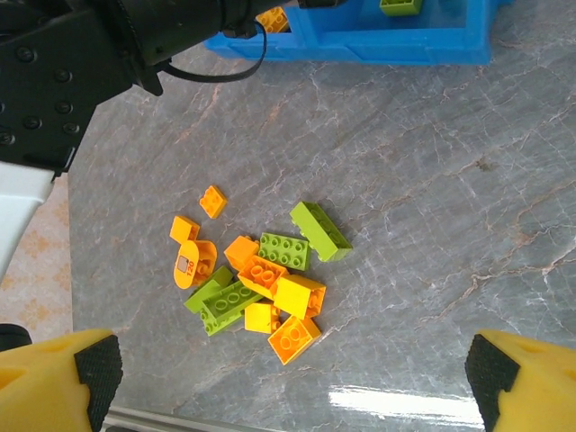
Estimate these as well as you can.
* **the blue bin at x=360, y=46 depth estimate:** 30 cm
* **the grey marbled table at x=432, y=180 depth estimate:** 31 cm
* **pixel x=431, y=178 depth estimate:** 31 cm
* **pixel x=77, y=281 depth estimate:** 68 cm
